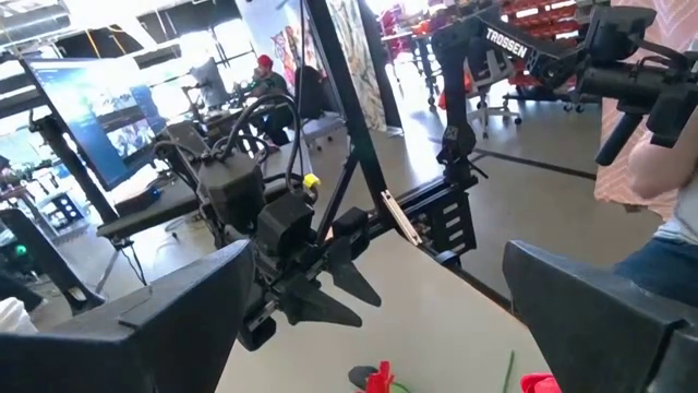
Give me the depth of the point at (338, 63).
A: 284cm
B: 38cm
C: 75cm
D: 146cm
C
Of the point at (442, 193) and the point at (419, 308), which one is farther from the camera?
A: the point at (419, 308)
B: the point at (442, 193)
B
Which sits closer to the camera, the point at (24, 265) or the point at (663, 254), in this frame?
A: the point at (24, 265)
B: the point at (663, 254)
B
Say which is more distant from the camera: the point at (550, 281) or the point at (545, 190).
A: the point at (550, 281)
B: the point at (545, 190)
B
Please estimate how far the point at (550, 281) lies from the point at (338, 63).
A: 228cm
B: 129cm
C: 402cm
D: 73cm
D
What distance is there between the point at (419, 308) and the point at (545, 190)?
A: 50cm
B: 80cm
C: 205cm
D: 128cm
C
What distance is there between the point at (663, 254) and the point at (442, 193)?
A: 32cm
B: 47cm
B
